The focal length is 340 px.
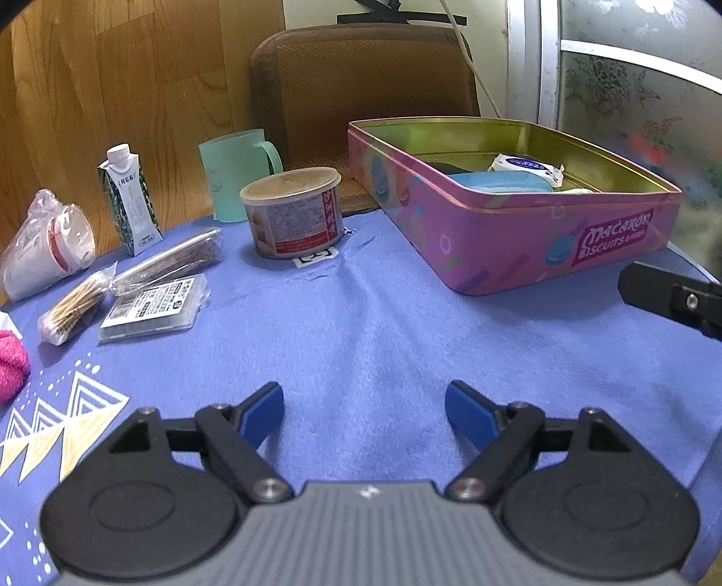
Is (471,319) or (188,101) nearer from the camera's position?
(471,319)

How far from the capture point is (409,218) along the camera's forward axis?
0.843 feet

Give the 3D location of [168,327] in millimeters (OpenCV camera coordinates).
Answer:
(-136, 12, 199)

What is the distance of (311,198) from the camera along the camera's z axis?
0.790ft

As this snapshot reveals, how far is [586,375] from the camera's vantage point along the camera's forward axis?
0.15m

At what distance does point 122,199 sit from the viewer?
0.28m

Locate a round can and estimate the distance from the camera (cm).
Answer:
(293, 212), 24.1 cm

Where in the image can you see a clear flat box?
(155,309)

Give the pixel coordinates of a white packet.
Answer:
(528, 167)

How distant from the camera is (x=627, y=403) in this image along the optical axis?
0.14 m

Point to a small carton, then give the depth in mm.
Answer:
[128,198], 289 mm

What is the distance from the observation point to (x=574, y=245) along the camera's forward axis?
204 millimetres

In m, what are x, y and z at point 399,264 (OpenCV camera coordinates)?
(0.022, -0.033, 0.240)

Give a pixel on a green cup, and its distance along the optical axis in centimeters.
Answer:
(239, 173), 32.9 centimeters

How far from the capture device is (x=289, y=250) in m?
0.26

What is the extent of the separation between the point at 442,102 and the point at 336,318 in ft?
1.44

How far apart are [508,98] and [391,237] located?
0.49 m

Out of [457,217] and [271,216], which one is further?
[271,216]

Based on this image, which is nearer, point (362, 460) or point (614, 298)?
point (362, 460)

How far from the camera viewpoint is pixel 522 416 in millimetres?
89

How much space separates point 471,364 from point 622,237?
0.613ft

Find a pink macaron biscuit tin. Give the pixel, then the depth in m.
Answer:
(532, 234), 0.187 m

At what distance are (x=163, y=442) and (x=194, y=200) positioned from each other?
1.372 feet
